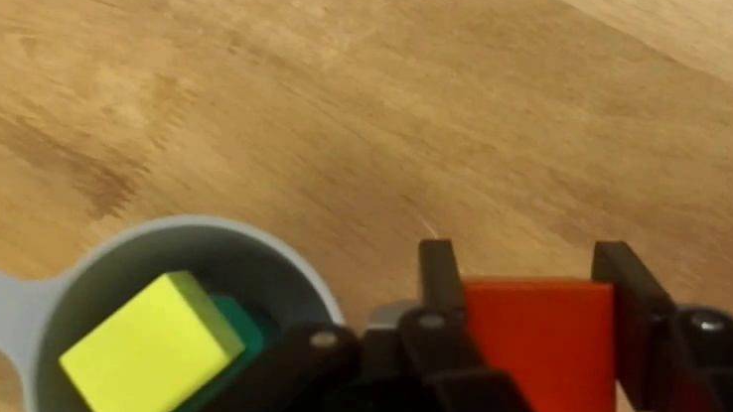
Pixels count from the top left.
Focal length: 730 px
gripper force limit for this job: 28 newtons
Estimate the camera's range to the spot at <478, 236>. (Unit: cm) 25.1 centimeters
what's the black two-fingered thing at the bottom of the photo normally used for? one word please gripping
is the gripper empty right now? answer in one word no
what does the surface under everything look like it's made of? it looks like it's made of wood.
Are the camera and the yellow cube at <150, 361> less than 11 centimeters apart? Answer yes or no. no
the depth at the red cube at <547, 350> in cm? 15.0 centimeters
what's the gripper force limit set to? 28 newtons
What's the distance from my viewpoint to the spot at <182, 225> in cm? 19.8 centimeters
